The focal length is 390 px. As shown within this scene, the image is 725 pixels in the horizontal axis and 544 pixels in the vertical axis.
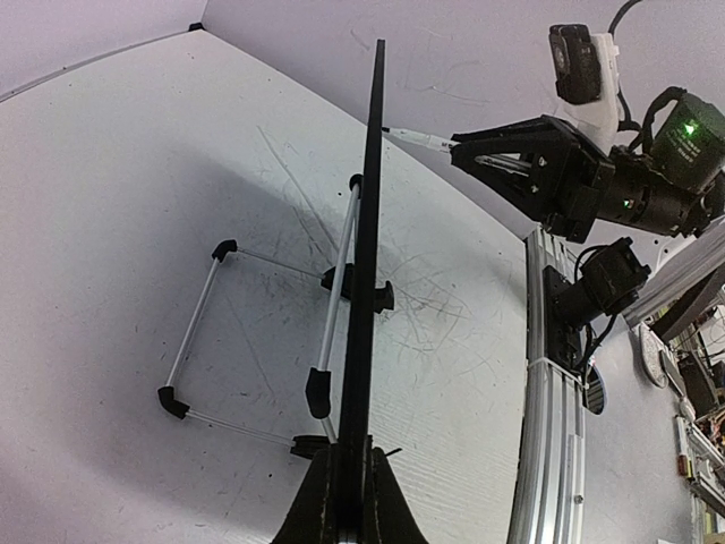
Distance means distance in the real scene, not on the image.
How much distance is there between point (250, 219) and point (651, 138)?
0.364 m

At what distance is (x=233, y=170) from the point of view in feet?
1.306

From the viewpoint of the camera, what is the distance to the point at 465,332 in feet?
1.379

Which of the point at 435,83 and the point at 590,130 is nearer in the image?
the point at 590,130

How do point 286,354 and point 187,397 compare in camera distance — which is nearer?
point 187,397

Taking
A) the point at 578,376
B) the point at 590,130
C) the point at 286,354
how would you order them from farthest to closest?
1. the point at 578,376
2. the point at 286,354
3. the point at 590,130

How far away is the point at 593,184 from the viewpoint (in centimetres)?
21.0

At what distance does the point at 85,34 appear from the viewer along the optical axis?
385 millimetres

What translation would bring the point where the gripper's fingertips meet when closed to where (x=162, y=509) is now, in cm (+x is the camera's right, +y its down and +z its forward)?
(-12.1, 10.3, 9.7)

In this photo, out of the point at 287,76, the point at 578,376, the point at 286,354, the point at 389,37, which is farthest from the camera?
the point at 287,76

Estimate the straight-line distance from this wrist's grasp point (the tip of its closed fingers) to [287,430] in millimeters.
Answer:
191

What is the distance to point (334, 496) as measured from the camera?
2.82 inches

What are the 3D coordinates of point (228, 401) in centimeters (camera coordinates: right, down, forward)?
(-9.0, 9.9, 25.7)

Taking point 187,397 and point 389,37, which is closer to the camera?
point 187,397

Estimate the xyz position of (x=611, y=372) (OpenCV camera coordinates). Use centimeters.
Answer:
(43.1, 17.9, 52.7)

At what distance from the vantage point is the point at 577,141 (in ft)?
0.722

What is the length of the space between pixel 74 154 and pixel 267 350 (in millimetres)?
276

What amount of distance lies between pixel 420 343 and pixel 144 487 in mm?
280

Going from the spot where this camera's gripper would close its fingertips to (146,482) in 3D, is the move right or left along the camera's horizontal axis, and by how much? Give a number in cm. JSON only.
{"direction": "left", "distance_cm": 13.2}

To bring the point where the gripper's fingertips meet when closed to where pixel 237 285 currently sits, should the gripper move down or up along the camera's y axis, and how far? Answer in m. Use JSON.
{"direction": "up", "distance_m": 0.035}

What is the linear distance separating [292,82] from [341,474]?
2.057ft

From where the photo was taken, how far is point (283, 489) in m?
0.237

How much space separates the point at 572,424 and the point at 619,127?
0.358 metres

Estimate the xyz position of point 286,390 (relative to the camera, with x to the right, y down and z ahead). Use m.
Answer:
(-0.052, 0.097, 0.285)

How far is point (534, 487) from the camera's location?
320mm

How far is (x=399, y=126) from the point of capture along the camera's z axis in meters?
0.616

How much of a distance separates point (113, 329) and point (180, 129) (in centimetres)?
25.6
